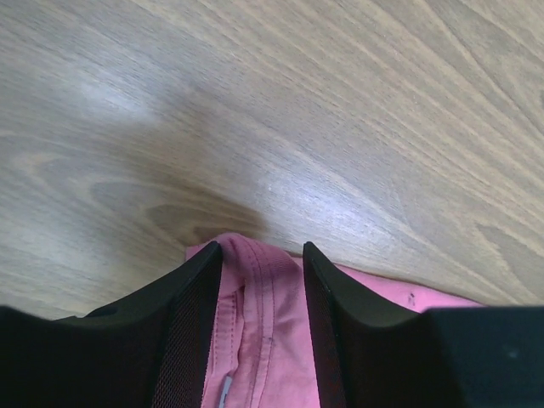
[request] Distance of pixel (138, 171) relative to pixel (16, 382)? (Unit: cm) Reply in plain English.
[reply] The estimated distance from pixel (138, 171) to pixel (16, 382) is 12.2 centimetres.
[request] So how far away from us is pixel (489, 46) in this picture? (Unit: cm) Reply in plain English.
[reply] The range from the camera to pixel (489, 46) is 19.4 centimetres.
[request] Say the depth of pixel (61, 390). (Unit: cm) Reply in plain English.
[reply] Measured from the camera, pixel (61, 390) is 4.6 centimetres away.
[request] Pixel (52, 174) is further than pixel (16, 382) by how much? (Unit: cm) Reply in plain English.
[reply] From the viewpoint, pixel (52, 174) is farther than pixel (16, 382) by approximately 10.1 centimetres.
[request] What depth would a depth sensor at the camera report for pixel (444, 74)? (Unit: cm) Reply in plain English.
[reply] The estimated depth of pixel (444, 74) from the camera is 18.9 centimetres.
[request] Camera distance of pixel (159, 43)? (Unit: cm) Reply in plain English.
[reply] Pixel (159, 43) sits 14.2 centimetres from the camera.
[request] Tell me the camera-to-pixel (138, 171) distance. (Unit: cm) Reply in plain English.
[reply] The camera is separated from pixel (138, 171) by 15.0 centimetres.
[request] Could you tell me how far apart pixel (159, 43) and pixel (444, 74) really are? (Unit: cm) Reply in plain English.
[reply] Pixel (444, 74) lies at a distance from pixel (159, 43) of about 15.5 centimetres.
